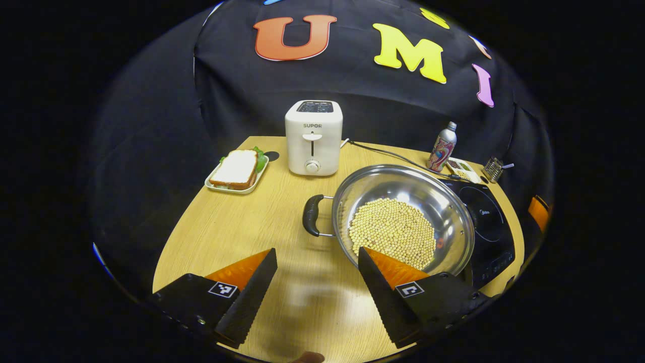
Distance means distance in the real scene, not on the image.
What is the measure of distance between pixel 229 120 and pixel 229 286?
0.67 m

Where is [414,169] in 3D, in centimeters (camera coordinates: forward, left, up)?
(29.7, -19.6, 3.5)

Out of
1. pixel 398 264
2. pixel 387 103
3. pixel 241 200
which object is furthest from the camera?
pixel 387 103

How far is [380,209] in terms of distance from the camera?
0.31 m

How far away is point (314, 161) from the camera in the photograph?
0.33 metres

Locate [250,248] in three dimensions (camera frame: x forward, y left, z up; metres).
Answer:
(0.227, 0.118, -0.119)

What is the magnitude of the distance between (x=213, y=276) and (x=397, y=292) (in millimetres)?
121

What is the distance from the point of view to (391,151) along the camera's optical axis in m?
0.49

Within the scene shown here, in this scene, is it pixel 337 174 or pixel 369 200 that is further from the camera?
pixel 337 174

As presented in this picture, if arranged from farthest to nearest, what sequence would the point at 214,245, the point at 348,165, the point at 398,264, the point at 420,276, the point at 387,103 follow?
the point at 387,103, the point at 348,165, the point at 214,245, the point at 398,264, the point at 420,276

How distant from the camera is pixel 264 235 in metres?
0.25

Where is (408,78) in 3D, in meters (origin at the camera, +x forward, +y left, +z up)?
(0.433, -0.341, 0.473)

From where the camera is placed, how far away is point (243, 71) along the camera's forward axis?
0.40m

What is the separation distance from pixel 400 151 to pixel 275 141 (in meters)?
0.43

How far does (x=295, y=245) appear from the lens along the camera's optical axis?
242 millimetres

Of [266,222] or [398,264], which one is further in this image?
[266,222]

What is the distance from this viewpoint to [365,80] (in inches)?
18.27

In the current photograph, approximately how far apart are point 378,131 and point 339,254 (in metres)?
0.56

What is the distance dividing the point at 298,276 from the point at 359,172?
8.66 inches

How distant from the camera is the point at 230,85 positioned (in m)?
0.43

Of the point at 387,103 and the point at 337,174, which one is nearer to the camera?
the point at 337,174

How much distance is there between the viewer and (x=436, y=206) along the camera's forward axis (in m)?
0.28

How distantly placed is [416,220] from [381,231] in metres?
0.09
